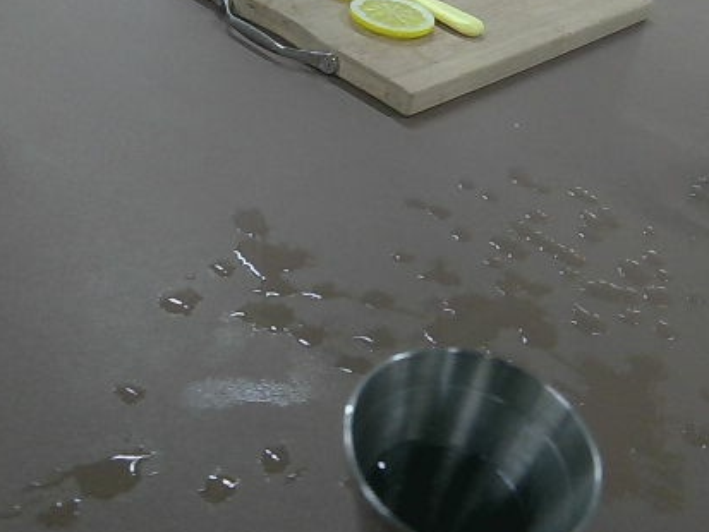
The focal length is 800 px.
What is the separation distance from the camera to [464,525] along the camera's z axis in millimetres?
160

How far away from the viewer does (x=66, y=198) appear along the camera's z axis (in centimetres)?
36.3

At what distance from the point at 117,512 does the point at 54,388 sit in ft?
0.18

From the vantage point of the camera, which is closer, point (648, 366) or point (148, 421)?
point (148, 421)

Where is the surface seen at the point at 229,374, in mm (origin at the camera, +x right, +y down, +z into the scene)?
(-47, 40, 300)

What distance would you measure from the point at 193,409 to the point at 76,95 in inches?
8.82

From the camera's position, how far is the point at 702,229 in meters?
0.43

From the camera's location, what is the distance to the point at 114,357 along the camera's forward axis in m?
0.30

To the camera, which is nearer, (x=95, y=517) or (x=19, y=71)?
(x=95, y=517)

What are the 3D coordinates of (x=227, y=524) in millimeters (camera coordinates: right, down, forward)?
(-40, 81, 254)

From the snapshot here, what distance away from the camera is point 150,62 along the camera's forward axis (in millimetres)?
473

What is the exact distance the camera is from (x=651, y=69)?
1.945ft

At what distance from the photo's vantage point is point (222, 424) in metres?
0.28

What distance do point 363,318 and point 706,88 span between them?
0.39 meters

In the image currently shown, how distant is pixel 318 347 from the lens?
0.32 m

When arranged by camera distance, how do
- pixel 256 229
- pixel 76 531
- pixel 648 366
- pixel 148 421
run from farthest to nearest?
1. pixel 256 229
2. pixel 648 366
3. pixel 148 421
4. pixel 76 531

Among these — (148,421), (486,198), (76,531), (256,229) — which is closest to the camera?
(76,531)

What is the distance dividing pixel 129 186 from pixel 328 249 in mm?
100

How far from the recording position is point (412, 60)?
49.2 centimetres

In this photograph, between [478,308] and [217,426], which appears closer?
[217,426]

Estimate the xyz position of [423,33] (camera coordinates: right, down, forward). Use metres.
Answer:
(0.045, -0.152, 0.514)

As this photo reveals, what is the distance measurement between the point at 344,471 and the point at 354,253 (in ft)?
0.39

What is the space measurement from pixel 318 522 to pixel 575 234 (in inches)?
8.60
